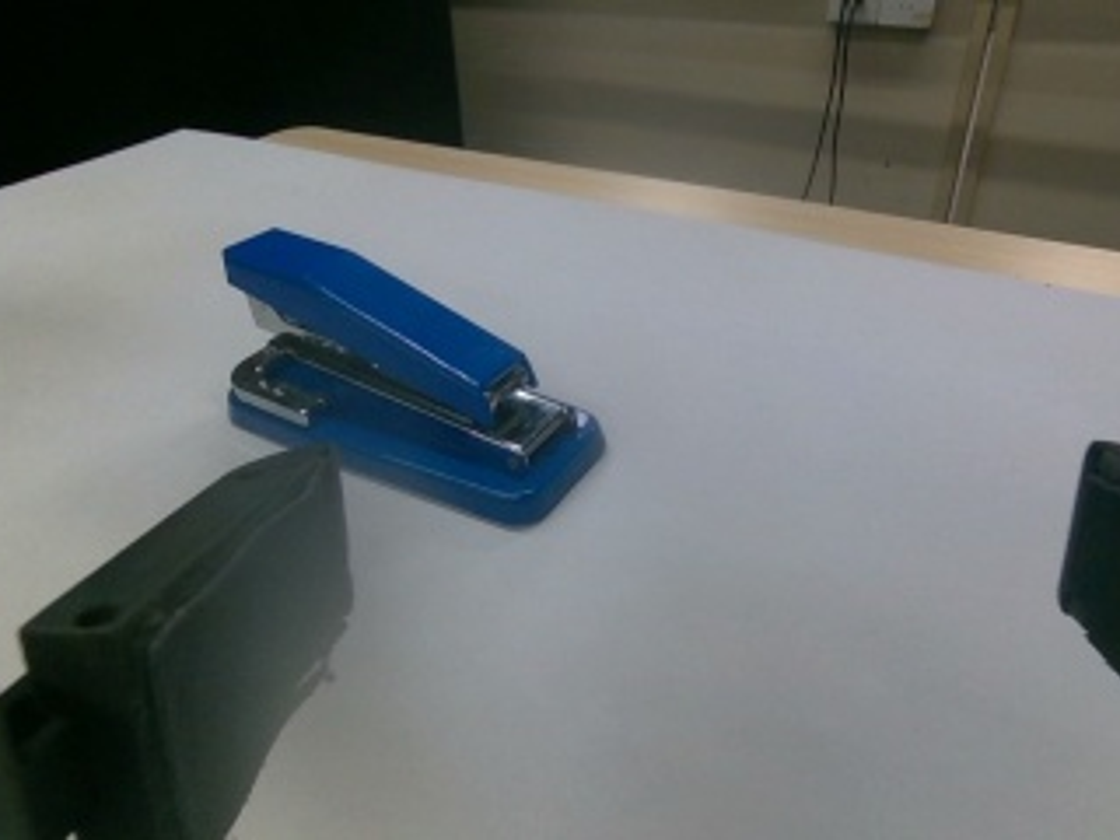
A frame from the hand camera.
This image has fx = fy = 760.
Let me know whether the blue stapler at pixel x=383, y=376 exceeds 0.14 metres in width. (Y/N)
N.
